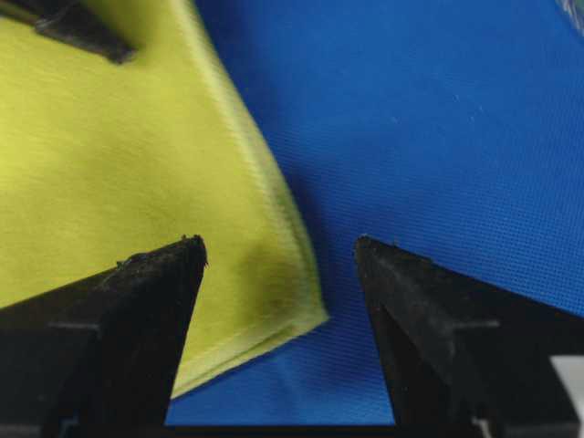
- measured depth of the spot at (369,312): 14.0 cm
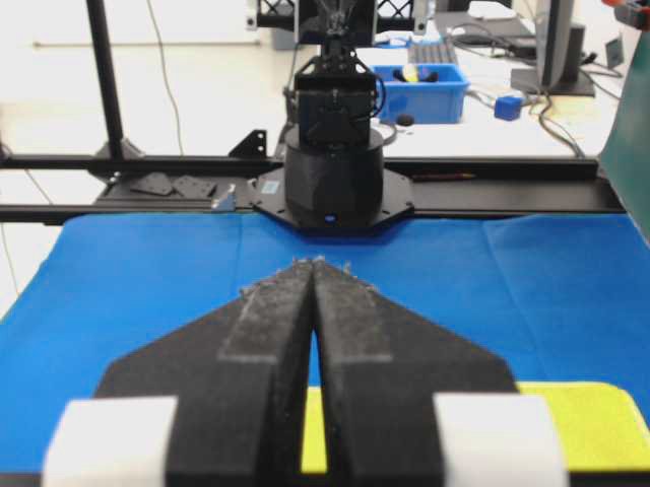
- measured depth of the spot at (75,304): 64.8 cm
